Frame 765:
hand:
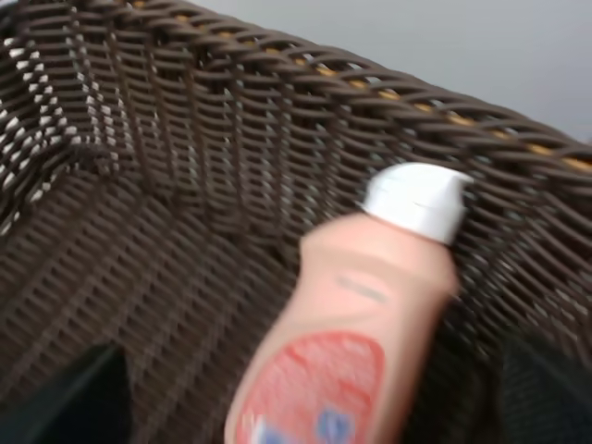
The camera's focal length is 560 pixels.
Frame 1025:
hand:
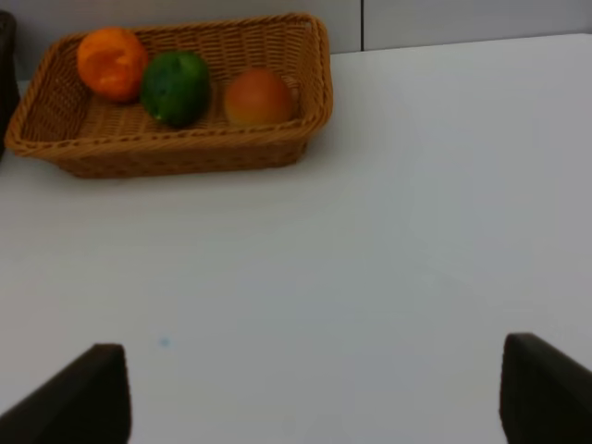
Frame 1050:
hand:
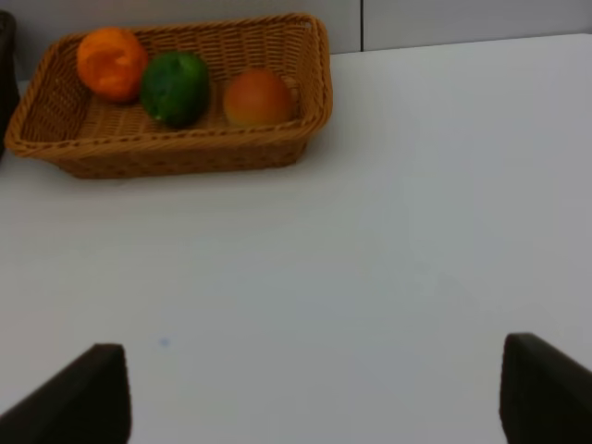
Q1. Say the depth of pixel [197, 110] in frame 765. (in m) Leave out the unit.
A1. 0.241

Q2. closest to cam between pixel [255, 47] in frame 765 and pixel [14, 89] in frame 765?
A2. pixel [255, 47] in frame 765

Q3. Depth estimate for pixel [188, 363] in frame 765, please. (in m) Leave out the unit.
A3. 0.252

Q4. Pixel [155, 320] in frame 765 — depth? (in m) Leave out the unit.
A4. 0.263

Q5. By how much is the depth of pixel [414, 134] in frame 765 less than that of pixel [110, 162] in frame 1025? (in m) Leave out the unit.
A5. 0.315

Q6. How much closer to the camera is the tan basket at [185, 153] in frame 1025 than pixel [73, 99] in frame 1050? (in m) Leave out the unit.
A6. 0.095

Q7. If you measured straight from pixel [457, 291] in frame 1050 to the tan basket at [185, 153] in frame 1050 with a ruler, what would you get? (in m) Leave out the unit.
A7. 0.259

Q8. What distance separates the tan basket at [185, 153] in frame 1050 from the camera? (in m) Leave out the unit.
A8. 0.496

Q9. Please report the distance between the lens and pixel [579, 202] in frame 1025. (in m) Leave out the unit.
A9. 0.468

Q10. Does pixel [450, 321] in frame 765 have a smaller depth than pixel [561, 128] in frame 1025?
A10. yes

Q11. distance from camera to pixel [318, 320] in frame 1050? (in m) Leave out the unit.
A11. 0.423

